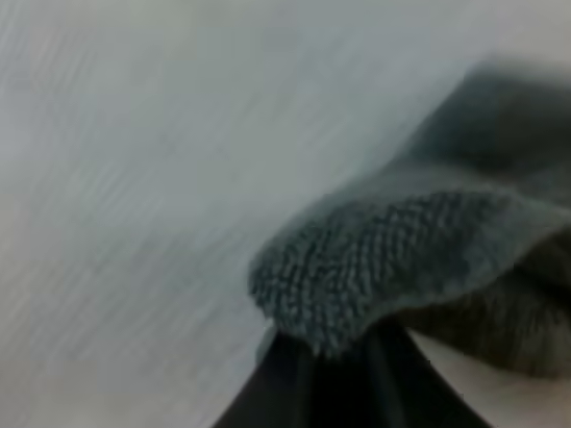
Operator: Estimate the true distance between the point at (482, 367) and the point at (515, 166). I need it in millimetres.
Robot: 97
Operator: Say whether the point at (159, 110) is located less than 200 millimetres from the camera that shot this. (Y/N)
Robot: N
Operator: What is the depth value of the point at (403, 116)? I need it in millimetres.
Robot: 313
Operator: At what distance from the camera does the point at (515, 166) appear? I need it in millimetres.
Robot: 306
